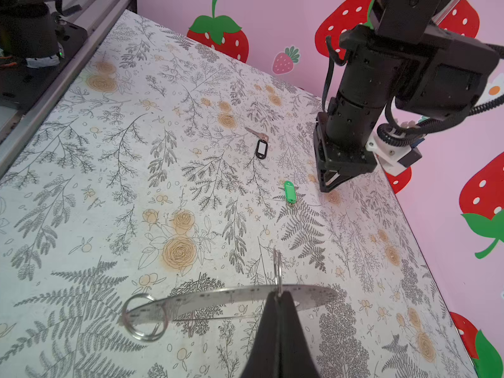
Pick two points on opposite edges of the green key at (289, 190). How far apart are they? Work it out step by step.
Real span ≈ 4.4 cm
Edge pixels: (287, 181), (292, 203)
Apparent span = sqrt((292 - 287)^2 + (203 - 181)^2) = 23 px
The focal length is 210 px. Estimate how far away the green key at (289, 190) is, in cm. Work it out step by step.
Distance from the camera = focal length * real span / apparent span = 210 * 4.4 / 23 = 40.2 cm
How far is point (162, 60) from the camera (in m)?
0.435
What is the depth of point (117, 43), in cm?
40.2
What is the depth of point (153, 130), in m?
0.338
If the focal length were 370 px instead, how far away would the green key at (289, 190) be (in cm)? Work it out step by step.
Distance from the camera = focal length * real span / apparent span = 370 * 4.4 / 23 = 70.8 cm
